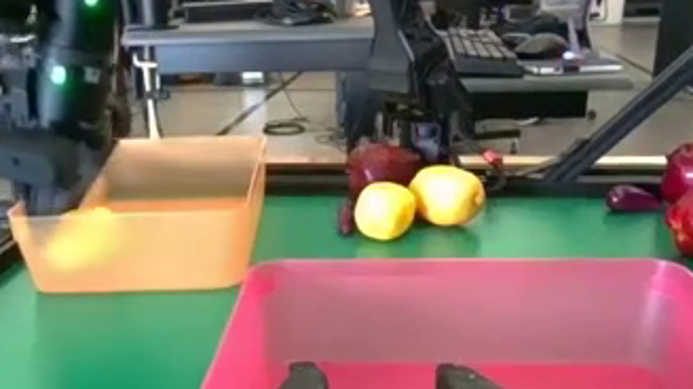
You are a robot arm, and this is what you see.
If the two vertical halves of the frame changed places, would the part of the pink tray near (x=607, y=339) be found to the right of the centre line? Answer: no
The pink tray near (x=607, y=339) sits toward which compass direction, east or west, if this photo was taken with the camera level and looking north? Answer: east
